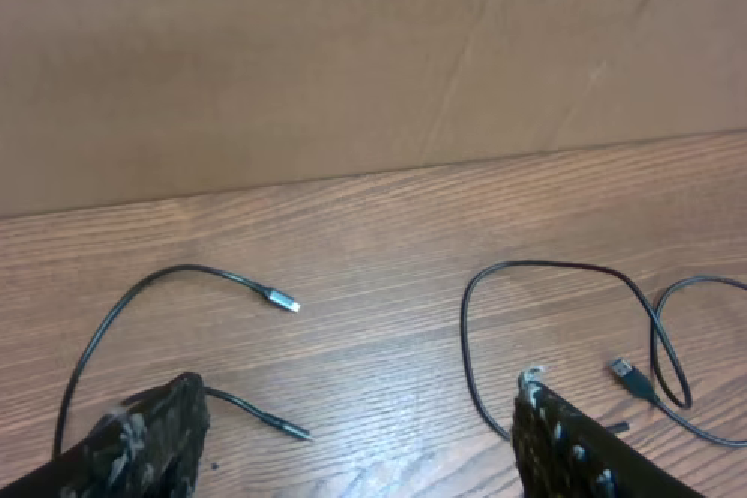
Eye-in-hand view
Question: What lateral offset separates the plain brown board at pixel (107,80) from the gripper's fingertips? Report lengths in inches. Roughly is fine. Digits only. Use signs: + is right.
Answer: -7

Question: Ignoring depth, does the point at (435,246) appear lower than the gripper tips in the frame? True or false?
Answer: False

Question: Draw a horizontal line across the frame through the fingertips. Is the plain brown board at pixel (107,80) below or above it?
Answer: Above

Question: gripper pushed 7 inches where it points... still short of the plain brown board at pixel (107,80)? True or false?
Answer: True

